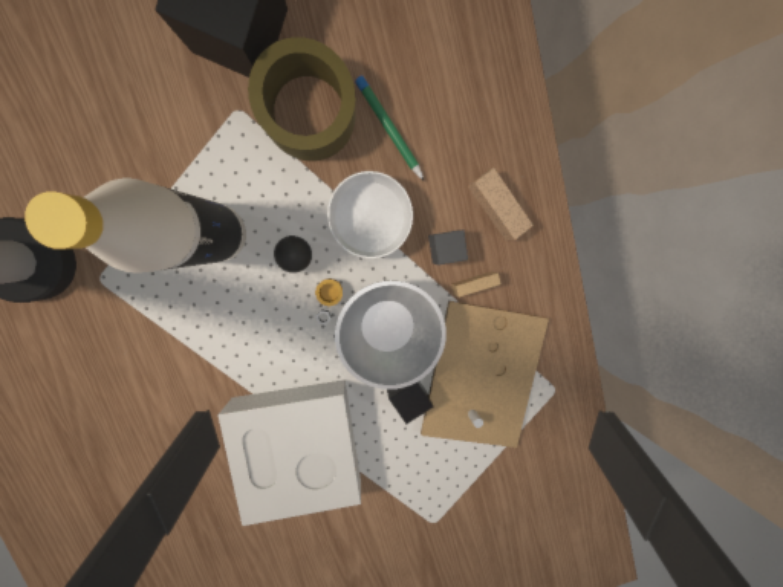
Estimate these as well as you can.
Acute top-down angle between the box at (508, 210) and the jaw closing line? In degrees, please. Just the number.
52

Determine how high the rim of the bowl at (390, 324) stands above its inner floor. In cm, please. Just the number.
4.6

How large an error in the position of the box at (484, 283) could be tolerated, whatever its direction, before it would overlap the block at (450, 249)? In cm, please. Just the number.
2.7

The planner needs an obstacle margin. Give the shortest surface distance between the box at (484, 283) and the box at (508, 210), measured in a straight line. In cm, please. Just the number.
4.2

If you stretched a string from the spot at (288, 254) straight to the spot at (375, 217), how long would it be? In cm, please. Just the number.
10.9

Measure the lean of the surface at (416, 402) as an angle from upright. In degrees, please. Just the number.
89

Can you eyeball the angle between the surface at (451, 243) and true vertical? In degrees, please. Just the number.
90

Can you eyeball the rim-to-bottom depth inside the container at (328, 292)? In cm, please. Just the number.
1.3

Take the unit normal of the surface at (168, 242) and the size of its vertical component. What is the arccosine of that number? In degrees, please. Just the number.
65

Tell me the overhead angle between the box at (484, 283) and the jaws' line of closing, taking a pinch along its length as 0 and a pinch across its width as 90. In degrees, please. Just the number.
16

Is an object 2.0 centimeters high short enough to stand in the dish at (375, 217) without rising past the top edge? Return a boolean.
true

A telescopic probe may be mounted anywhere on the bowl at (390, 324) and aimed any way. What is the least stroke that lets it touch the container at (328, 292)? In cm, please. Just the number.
1.5

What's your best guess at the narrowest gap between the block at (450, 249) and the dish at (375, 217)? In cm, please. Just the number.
2.7

